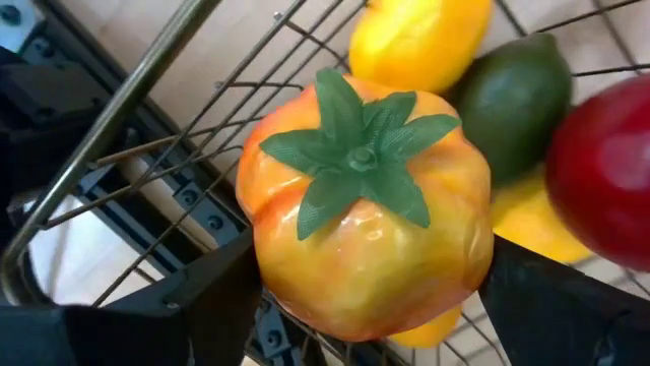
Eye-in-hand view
[INFO] the green stalk at (362, 160) from gripper fingertips (millimeters): 41
